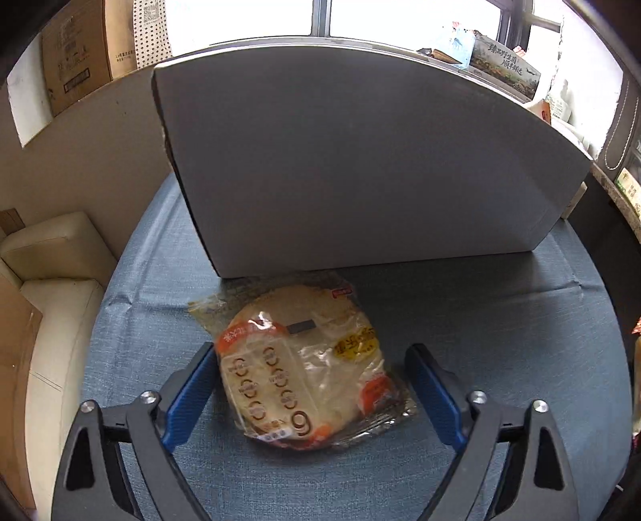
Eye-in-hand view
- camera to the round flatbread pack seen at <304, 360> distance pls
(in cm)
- The depth is 10.0 cm.
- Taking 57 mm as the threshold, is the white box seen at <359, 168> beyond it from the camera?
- Yes
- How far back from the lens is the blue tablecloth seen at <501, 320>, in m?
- It's roughly 0.134 m from the lens.
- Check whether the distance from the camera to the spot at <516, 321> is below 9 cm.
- No
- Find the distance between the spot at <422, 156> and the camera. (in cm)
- About 8.9 cm from the camera.
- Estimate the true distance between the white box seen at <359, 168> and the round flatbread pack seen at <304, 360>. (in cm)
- Looks like 8.3 cm.
